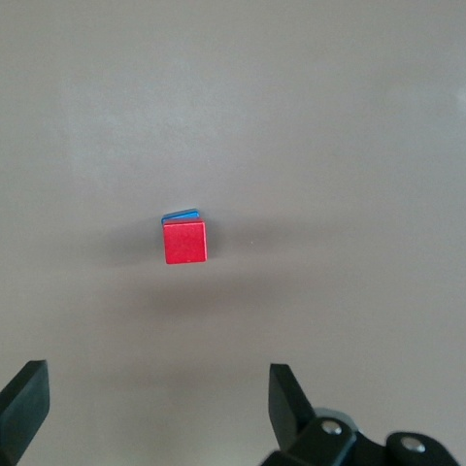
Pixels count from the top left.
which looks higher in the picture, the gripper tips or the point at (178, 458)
the gripper tips
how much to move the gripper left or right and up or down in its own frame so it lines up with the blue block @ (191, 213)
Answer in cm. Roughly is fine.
right by 2 cm, then up by 5 cm
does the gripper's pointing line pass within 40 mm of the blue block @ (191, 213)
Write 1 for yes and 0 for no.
0
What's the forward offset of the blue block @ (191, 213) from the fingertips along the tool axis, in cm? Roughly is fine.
about 34 cm
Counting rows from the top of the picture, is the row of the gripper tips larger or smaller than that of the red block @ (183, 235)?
larger
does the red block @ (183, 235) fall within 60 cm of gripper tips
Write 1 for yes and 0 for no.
1
